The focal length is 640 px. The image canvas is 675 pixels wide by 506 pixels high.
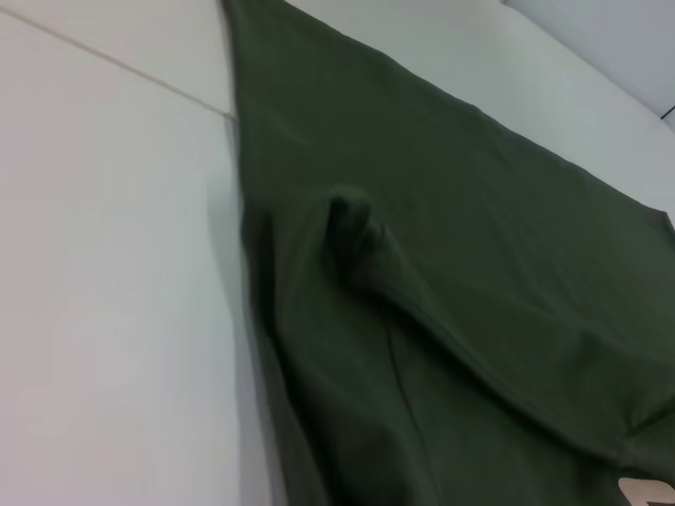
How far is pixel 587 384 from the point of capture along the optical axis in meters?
0.365

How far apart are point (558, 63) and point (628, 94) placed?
0.793 feet

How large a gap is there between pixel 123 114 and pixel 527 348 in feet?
0.776

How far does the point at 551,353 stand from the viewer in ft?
1.188

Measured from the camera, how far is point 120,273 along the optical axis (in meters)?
0.223

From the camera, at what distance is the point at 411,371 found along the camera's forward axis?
28.0cm

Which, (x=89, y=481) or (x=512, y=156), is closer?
(x=89, y=481)

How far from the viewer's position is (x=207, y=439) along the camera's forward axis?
20.3 cm

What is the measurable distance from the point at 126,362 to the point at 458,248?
0.226 metres

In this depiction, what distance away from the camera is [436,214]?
1.270 feet

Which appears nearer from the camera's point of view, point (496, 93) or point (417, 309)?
point (417, 309)

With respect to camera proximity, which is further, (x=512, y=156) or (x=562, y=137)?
(x=562, y=137)

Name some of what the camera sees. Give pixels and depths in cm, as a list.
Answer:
- raised wrinkle (353, 227): 29.8 cm
- shirt (454, 296): 34.0 cm

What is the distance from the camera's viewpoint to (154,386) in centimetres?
20.4

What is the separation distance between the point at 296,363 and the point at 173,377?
4.9cm

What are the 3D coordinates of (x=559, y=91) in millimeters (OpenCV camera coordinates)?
(276, -201, 781)

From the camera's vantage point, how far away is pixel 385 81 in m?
0.464

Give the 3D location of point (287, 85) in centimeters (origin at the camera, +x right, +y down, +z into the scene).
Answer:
(-2.5, -10.0, 37.5)
